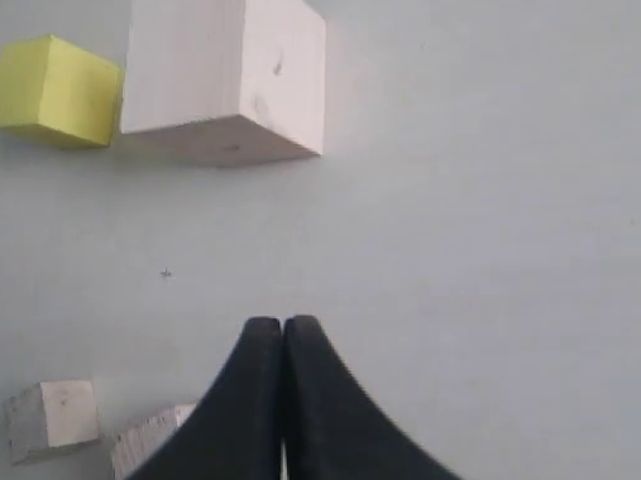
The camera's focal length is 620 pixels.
1. Taking x as the pixel column, increasing rightward, which object would argmin over x return: the bright yellow cube seen at [56, 94] or the large pale wood cube seen at [224, 87]?
the bright yellow cube
2. Reading the picture downward from its upper edge, which comes last, the small cube seen at [53, 416] or the bright yellow cube seen at [56, 94]?
the small cube
3. If the arm must stay on the far side of the bright yellow cube seen at [56, 94] from the large pale wood cube seen at [224, 87], which side of the bright yellow cube seen at [56, 94] should it be on, right or left?
left
4. If pixels are streamed from the bottom row upward, does the large pale wood cube seen at [224, 87] arrive after the small cube seen at [53, 416]?
yes
